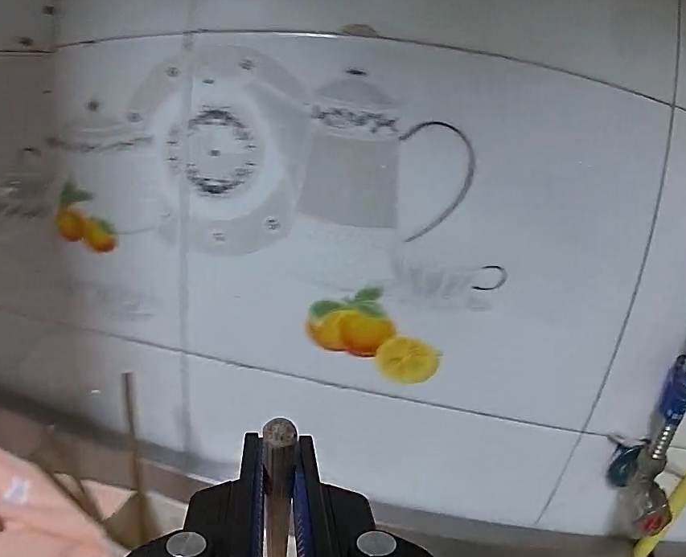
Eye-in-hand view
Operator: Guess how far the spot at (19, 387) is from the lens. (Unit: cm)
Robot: About 44.6 centimeters
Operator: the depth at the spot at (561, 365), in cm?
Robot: About 33.3 centimeters
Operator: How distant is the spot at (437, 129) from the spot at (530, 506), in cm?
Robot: About 31.5 centimeters
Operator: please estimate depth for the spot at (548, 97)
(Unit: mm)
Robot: About 279 millimeters
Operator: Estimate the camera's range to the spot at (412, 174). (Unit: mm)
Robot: About 311 millimeters
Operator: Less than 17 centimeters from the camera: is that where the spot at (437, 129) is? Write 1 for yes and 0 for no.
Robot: 0
